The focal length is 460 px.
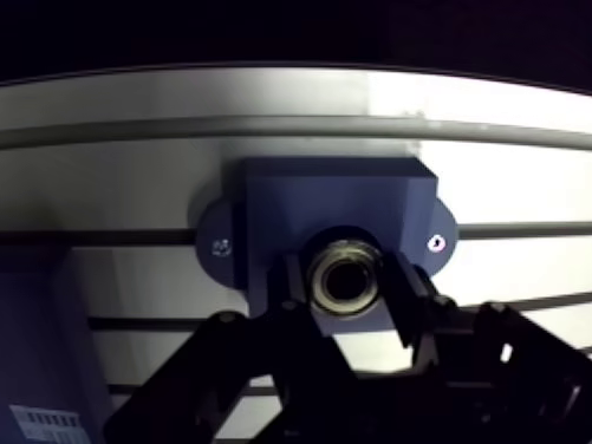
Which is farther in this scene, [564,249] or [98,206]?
[564,249]

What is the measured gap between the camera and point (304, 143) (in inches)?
7.27

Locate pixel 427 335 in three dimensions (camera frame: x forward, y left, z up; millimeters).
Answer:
(124, -38, -33)

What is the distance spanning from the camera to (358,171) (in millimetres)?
173

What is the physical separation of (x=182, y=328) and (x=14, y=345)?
0.10 metres

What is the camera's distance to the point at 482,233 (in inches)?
8.58

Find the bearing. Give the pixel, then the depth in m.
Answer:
[349,278], 0.179 m

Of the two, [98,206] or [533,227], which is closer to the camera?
[98,206]

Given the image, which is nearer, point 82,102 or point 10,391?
point 82,102

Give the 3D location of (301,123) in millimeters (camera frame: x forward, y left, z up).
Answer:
(186, -3, 41)

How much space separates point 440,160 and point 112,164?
0.14 meters

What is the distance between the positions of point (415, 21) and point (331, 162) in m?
0.07

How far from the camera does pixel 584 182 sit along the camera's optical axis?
20.8 cm

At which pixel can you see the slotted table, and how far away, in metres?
(547, 189), 0.207 metres

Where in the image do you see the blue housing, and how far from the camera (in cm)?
[334,201], 17.2 cm

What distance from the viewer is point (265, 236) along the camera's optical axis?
175 mm

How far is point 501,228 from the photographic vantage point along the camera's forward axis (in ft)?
0.72

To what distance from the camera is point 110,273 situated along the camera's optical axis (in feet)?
0.66

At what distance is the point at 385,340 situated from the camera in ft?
0.78

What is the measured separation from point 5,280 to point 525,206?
10.39 inches

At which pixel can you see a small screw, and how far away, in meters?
(220, 246), 0.189 meters
